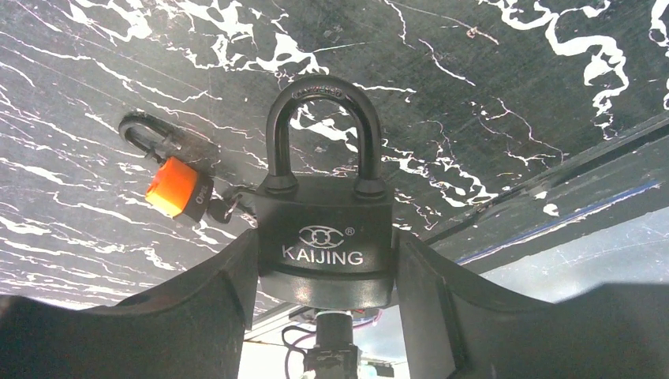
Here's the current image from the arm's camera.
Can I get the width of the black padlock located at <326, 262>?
5.3 cm
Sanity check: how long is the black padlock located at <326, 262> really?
8.8 cm
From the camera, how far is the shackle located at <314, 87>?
11.4 cm
